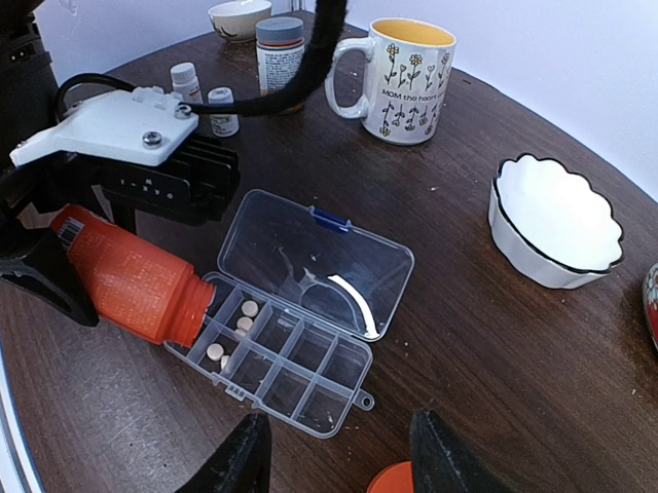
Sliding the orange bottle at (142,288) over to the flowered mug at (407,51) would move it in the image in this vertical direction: up.
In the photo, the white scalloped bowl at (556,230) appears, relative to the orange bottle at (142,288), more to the right.
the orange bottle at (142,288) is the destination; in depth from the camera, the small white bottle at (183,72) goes closer
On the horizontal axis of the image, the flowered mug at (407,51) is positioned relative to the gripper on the right.
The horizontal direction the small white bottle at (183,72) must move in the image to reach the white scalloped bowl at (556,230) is right.
